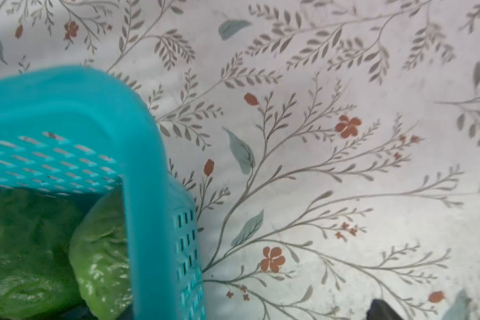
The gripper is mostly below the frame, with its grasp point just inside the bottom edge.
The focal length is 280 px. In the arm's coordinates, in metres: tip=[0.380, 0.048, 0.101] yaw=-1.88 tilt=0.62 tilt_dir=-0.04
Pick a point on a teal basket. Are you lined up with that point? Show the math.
Teal basket: at (143, 172)
Spot straight below the gripper: (285, 264)
Error right in the picture ≈ -0.032 m
Error up in the picture ≈ 0.045 m
Picture right, in the arm's axes = (cos(yaw), sin(yaw)) = (cos(-1.88), sin(-1.88)) = (-0.304, -0.953)
Picture up, in the arm's axes = (-sin(yaw), cos(yaw)) = (0.953, -0.304)
Move = error right × picture right + error up × picture up = -0.032 × (-0.304, -0.953) + 0.045 × (0.953, -0.304) = (0.053, 0.017) m
Target = tip + move = (0.380, 0.048) + (0.053, 0.017) = (0.433, 0.065) m
Distance to move = √(0.053² + 0.017²) = 0.056 m
Lined up (within 0.02 m)? 0.056 ≥ 0.02, so no
